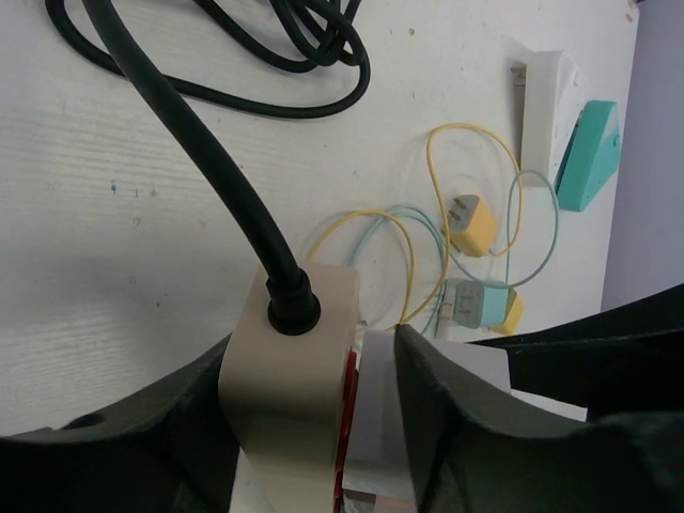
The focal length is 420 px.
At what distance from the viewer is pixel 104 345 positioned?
0.206m

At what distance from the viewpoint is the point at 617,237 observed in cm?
73.0

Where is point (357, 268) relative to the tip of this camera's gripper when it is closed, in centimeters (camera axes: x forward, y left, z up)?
(16.6, -1.5, 1.8)

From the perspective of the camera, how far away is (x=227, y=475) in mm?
110

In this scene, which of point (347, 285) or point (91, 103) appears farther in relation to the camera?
point (91, 103)

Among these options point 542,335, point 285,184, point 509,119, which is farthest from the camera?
point 509,119

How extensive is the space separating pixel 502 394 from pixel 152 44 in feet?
0.723

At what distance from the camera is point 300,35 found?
23.5 cm

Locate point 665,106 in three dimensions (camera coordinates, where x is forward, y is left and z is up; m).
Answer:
(0.681, -0.523, 0.254)

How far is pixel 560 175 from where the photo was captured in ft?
1.733

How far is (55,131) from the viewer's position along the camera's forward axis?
182 millimetres

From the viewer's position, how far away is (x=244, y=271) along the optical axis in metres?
0.252

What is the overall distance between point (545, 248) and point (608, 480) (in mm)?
541

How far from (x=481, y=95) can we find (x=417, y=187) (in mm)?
126

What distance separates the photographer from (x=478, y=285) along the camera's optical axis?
1.193 feet

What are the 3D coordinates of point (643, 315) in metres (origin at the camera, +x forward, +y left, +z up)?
(0.149, -0.107, -0.020)

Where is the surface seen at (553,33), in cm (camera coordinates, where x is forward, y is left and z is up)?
(47.3, -23.4, 26.0)

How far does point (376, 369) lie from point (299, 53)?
0.204 metres

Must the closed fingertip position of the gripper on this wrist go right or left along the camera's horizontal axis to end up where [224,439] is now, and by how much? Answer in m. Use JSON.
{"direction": "left", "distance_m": 0.024}

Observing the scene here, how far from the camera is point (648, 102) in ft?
2.287

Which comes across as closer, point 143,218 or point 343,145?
point 143,218

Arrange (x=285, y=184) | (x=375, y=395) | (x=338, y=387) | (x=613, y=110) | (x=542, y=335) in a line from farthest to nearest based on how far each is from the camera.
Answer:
(x=613, y=110) > (x=285, y=184) > (x=542, y=335) > (x=375, y=395) > (x=338, y=387)

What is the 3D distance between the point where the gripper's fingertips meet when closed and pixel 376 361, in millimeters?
22

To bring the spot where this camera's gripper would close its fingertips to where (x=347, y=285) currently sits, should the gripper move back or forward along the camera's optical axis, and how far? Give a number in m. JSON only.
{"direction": "back", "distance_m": 0.036}

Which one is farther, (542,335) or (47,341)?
(47,341)

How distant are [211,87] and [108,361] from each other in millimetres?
153

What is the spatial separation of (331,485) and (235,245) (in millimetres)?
150
